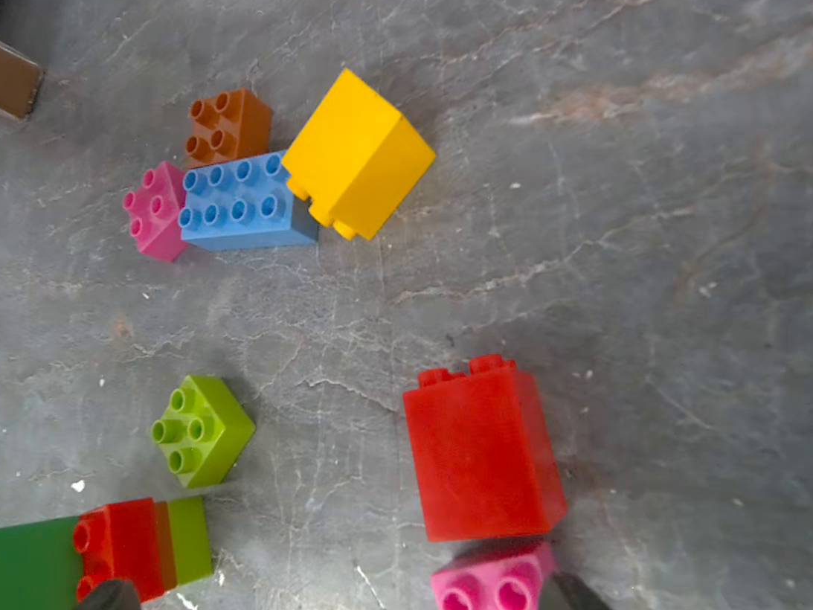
**Question:** How far sideways must you move the gripper to be aligned with the blue brick at pixel (240,209)? Roughly is fine.
**Answer:** left 4 cm

**Question:** Please say distance from gripper finger tip until the pink lego brick at pixel (488,590). Roughly is fine.
**Answer:** approximately 6 cm

**Question:** How far does the arm still need to advance before the fingertips are even with the yellow brick at pixel (359,156)? Roughly is fine.
**Answer:** approximately 11 cm

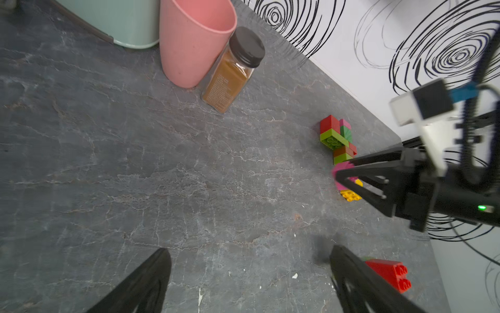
**Question:** How far sideways must you move the gripper to be aligned with the lime square brick at pixel (330,137)? Roughly is fine.
**Answer:** right 19 cm

**Question:** How far does the arm still need to advance before the fingertips are even with the lime square brick at pixel (330,137)? Roughly is fine.
**Answer:** approximately 32 cm

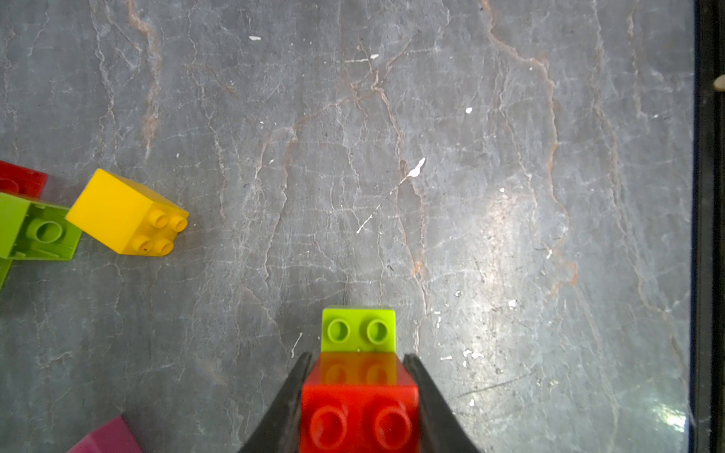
**Question:** How far sideways must you move the gripper to be aligned with the yellow brick at pixel (119,211)? Roughly is fine.
**Answer:** left 13 cm

**Question:** How far does the arm still need to advance before the fingertips are even with the yellow brick at pixel (119,211)? Roughly is fine.
**Answer:** approximately 7 cm

